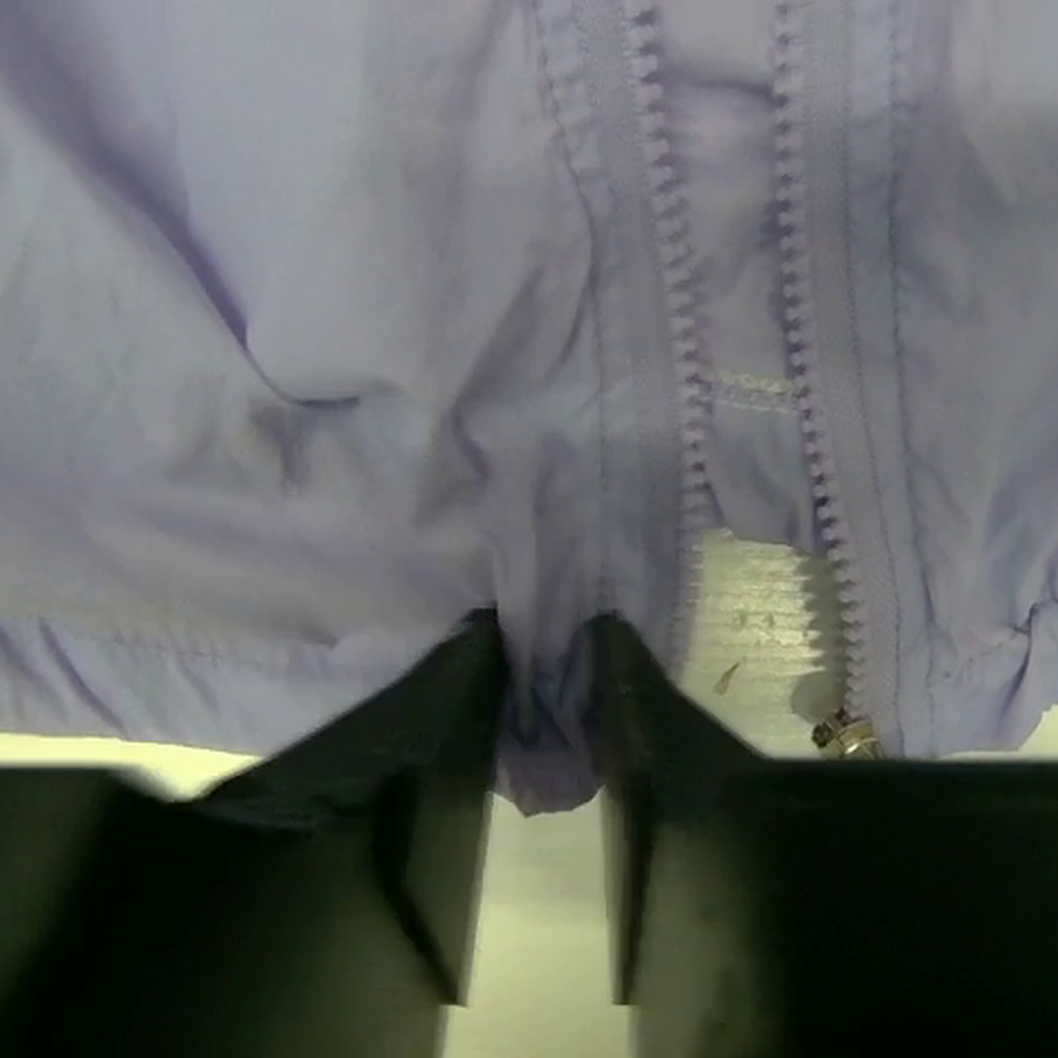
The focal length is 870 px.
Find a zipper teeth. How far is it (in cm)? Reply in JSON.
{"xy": [792, 219], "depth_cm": 12.2}
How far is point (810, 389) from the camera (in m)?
0.131
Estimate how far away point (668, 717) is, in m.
0.096
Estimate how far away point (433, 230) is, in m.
0.117
